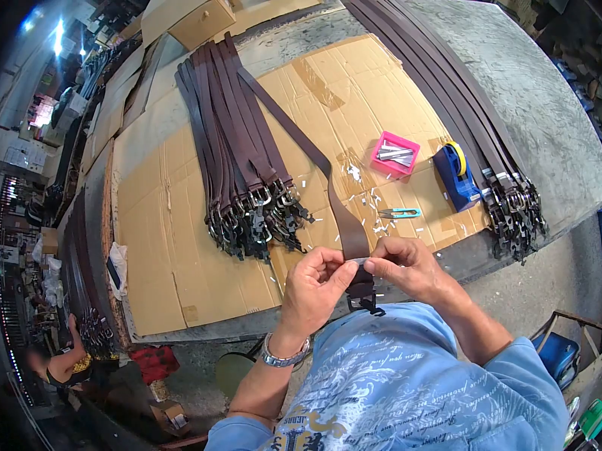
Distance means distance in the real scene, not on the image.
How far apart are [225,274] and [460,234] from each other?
65.4 cm

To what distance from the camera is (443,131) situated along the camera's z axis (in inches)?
19.89

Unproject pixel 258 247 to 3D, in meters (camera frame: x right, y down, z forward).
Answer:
(-0.113, 0.059, 0.611)

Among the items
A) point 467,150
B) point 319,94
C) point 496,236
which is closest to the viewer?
point 496,236

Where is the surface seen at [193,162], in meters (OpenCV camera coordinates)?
(-0.389, -0.227, 0.750)

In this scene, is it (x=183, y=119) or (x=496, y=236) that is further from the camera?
(x=183, y=119)

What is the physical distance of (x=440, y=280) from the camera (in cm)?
23.4

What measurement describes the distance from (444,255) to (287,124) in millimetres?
571

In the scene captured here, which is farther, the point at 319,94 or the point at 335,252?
the point at 319,94

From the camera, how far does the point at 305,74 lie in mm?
660

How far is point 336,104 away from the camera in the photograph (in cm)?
60.9

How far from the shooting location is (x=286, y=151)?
635 mm

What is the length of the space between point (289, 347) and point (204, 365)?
66.55 inches

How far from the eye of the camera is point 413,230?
50.6cm

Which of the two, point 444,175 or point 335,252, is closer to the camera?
point 335,252

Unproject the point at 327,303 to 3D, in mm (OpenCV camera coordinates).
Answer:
(29, 90, 255)

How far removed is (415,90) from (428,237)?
0.439m

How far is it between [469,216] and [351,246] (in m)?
0.399

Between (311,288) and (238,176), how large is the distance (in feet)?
1.505

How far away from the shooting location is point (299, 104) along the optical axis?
25.61 inches

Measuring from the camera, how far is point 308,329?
256 millimetres

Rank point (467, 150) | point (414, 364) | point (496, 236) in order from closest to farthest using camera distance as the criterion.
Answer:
point (414, 364)
point (496, 236)
point (467, 150)

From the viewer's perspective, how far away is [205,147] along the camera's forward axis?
2.353ft
